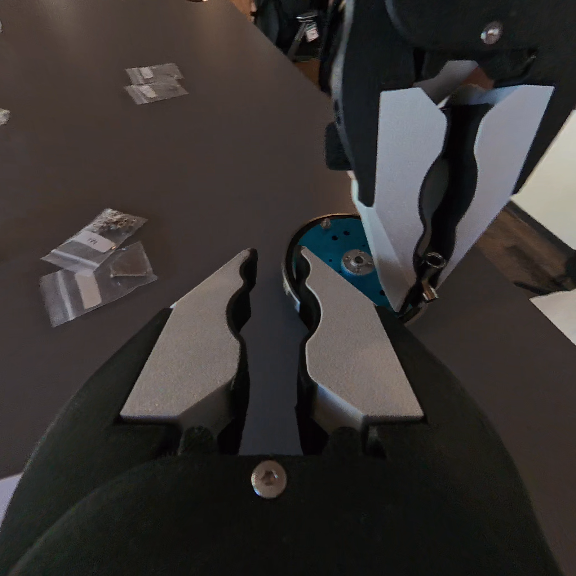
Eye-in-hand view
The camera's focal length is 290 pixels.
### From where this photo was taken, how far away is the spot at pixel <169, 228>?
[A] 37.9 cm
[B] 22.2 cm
[B]

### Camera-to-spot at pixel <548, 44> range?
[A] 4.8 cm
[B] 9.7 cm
[B]

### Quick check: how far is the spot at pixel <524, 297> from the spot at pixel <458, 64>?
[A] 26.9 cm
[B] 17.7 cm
[B]

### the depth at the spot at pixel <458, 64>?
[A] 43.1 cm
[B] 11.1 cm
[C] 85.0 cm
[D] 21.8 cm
[B]

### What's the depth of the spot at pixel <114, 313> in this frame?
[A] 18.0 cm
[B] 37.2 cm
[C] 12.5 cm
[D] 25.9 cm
[A]

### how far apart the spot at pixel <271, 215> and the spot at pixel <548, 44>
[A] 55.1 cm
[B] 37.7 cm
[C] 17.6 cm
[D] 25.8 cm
[C]

